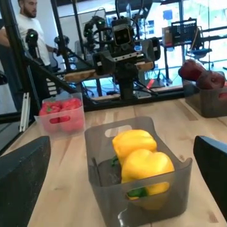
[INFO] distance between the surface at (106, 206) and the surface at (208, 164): 0.195 m
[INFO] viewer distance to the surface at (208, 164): 0.096 m
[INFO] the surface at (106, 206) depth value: 0.258 m
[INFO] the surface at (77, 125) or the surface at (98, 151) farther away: the surface at (77, 125)
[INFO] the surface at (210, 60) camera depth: 4.145 m
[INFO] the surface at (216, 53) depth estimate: 4.165 m
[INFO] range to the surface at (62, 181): 0.398 m
